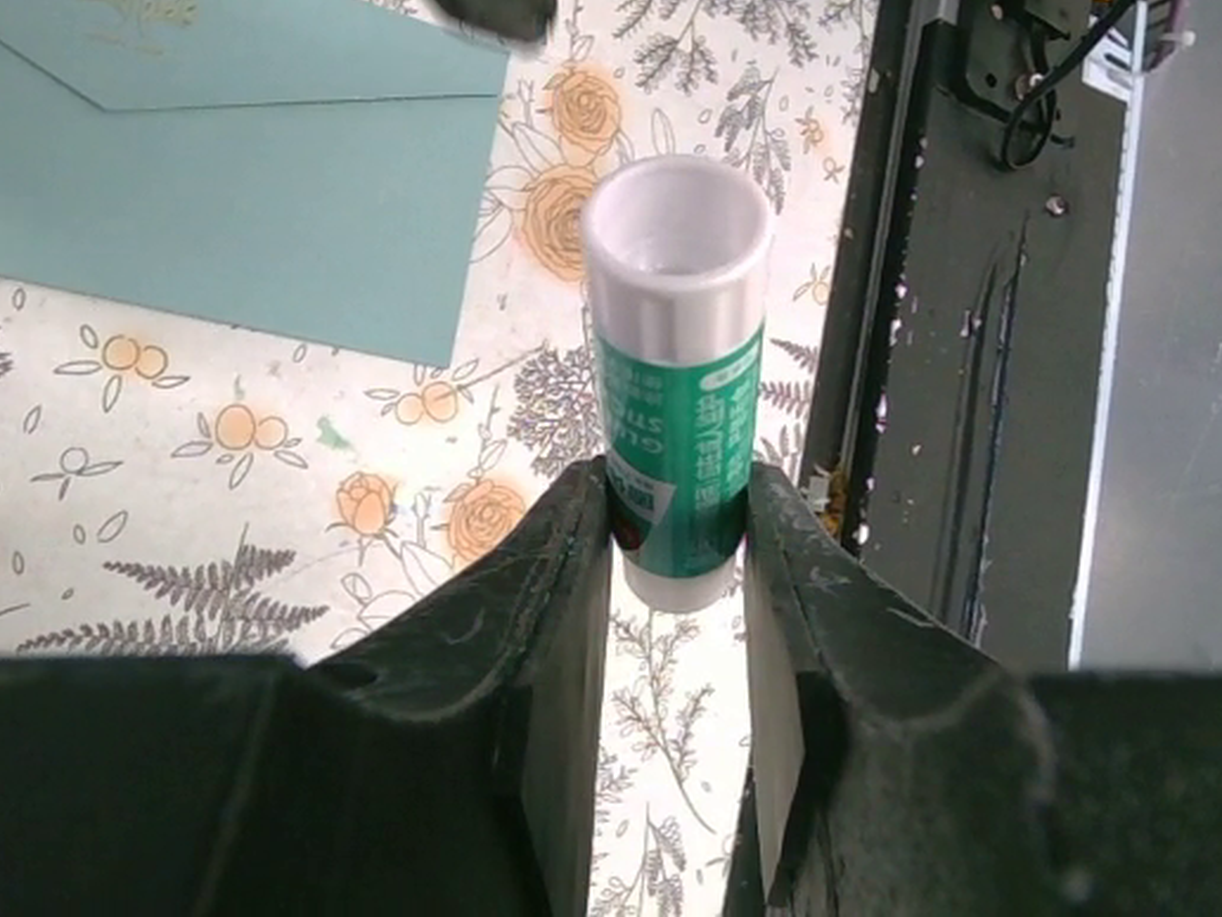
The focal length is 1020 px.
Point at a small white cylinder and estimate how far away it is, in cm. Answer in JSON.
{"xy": [676, 216], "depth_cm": 10.4}
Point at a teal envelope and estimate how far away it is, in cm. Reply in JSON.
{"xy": [13, 88], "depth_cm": 27.5}
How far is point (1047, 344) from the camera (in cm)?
45.4
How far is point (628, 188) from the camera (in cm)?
10.5
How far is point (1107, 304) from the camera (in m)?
0.474
